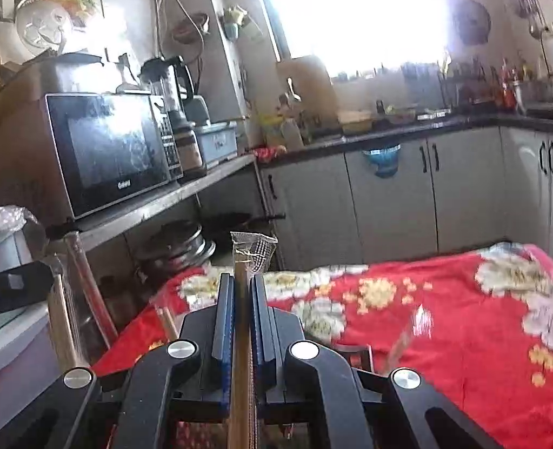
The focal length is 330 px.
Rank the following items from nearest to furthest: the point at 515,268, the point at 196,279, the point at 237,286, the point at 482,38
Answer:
1. the point at 237,286
2. the point at 515,268
3. the point at 196,279
4. the point at 482,38

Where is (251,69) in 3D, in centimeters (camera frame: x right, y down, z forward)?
(-14.5, -99.9, 197.7)

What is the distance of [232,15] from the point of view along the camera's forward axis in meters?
1.723

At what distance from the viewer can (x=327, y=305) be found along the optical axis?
512 millimetres

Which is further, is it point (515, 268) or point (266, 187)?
point (266, 187)

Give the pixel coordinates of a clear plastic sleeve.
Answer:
[253,251]

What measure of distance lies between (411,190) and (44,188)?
146.4 centimetres

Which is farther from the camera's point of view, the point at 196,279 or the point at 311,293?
the point at 196,279

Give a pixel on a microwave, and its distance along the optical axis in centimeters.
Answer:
(109, 151), 66.7 centimeters

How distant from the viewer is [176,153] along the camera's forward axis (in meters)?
0.962

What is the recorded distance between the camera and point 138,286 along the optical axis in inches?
37.46

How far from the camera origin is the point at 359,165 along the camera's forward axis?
1.513 m

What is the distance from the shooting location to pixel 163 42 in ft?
5.059

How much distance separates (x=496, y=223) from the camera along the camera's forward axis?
145.4 cm

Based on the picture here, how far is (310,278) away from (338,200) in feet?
3.340

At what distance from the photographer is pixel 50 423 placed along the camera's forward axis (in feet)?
0.157

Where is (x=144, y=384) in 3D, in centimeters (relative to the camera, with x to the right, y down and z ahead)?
(-2.9, 3.7, 6.5)

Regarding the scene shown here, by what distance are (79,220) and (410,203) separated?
140.7 cm

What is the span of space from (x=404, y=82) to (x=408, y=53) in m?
0.212
